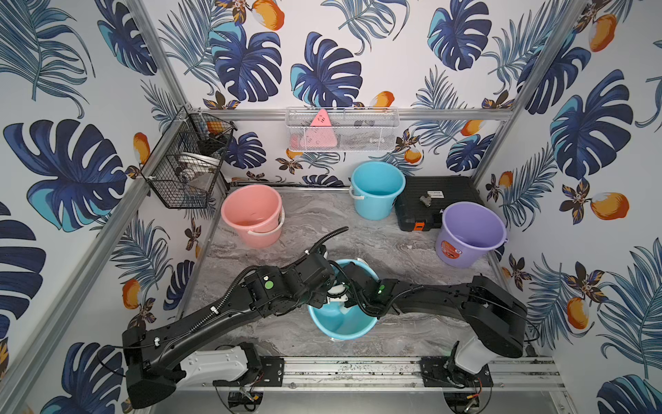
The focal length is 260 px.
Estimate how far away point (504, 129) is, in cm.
98.1
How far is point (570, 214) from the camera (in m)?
0.723
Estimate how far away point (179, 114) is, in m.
0.914
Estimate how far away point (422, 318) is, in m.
0.864
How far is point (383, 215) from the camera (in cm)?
111.0
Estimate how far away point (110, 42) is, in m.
0.641
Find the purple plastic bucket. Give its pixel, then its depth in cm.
(468, 230), 88.2 cm
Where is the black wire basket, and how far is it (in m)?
(184, 170), 0.846 m
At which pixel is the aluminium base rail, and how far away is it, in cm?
(300, 373), 77.0 cm
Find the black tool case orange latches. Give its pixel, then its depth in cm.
(419, 205), 108.2 cm
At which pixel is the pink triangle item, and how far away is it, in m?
(320, 131), 0.939 m
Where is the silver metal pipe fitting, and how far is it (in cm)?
(427, 200), 107.7 cm
